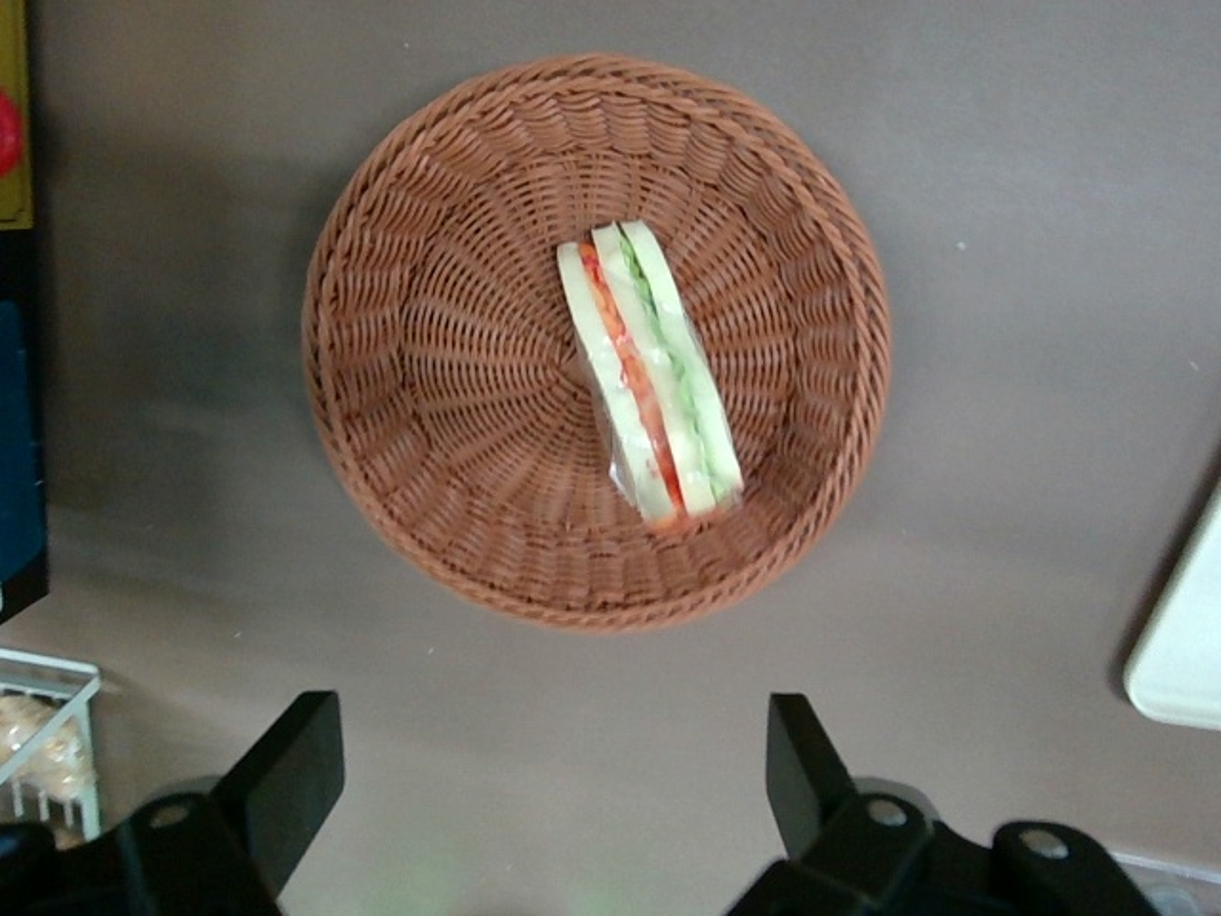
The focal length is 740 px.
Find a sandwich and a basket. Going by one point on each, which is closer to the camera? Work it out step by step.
Sandwich: at (649, 374), depth ≈ 32.9 cm
Basket: at (430, 382), depth ≈ 42.0 cm
Depths: 32.9 < 42.0
Closer to the camera: sandwich
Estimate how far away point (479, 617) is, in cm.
49.3
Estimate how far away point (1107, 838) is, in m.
0.541
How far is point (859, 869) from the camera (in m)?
0.093
